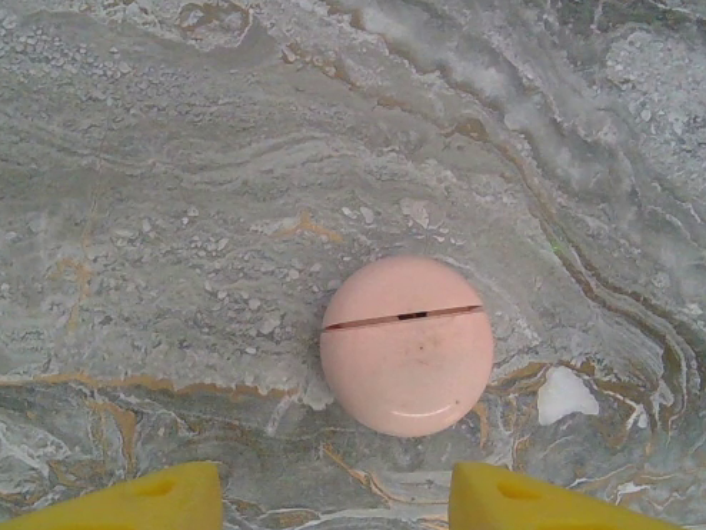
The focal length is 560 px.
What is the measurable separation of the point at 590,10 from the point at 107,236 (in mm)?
178

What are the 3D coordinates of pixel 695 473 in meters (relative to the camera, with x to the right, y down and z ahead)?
(0.114, 0.069, 0.188)

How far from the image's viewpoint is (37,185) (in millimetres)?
154

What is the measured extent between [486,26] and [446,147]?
45 millimetres

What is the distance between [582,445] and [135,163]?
0.535 feet

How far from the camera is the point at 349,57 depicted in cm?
17.9

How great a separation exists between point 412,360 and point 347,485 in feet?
0.15

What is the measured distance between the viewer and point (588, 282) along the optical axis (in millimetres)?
188

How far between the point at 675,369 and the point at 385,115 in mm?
129

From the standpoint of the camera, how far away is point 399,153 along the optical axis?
17.9 cm

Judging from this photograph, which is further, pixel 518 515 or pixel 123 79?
pixel 123 79

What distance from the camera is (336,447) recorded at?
0.535ft

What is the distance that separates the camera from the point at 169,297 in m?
0.16

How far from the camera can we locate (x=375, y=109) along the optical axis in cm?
17.9

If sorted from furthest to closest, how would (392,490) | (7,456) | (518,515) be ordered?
(392,490), (7,456), (518,515)

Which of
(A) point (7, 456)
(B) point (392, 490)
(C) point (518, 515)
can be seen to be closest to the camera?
(C) point (518, 515)

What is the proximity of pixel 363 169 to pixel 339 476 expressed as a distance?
0.304 ft

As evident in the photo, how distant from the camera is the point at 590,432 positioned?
181 mm

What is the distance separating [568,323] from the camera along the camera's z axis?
184 mm

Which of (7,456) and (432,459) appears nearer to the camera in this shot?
(7,456)

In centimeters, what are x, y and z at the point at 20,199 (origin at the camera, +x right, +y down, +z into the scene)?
(-9.3, -1.8, 15.2)

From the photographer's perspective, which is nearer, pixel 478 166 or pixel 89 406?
pixel 89 406

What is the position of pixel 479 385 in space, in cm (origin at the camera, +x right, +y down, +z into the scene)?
(3.5, 3.3, 15.6)
